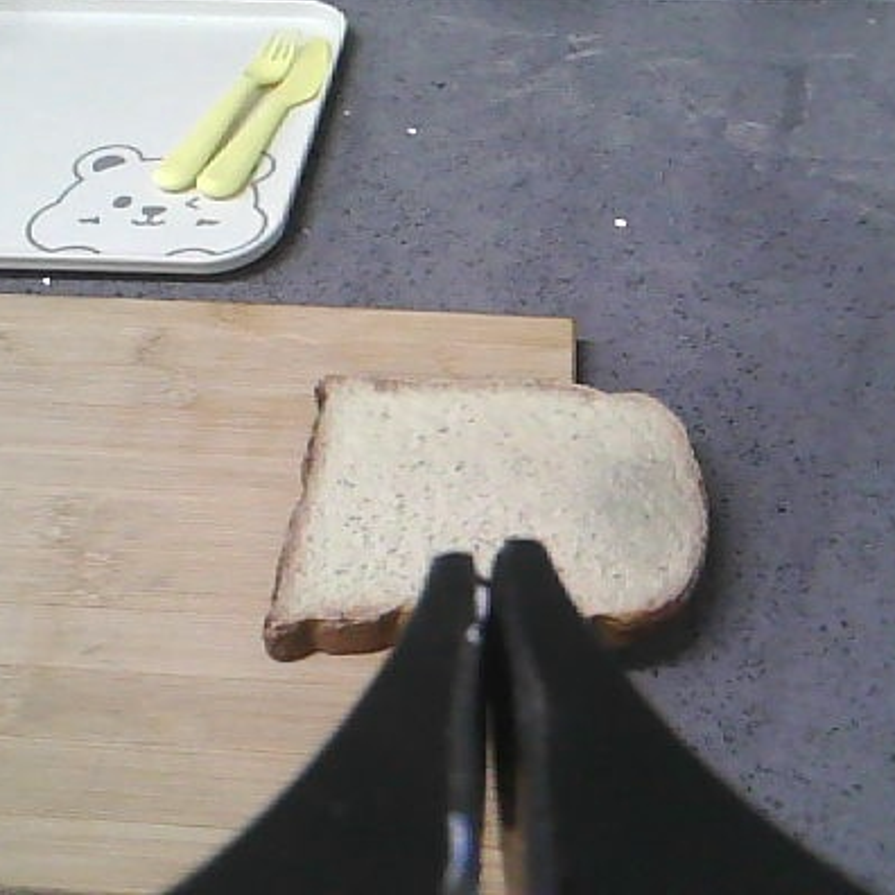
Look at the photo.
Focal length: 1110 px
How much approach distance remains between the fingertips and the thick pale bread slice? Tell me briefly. Approx. 0.245 m.
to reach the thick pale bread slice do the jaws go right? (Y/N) N.
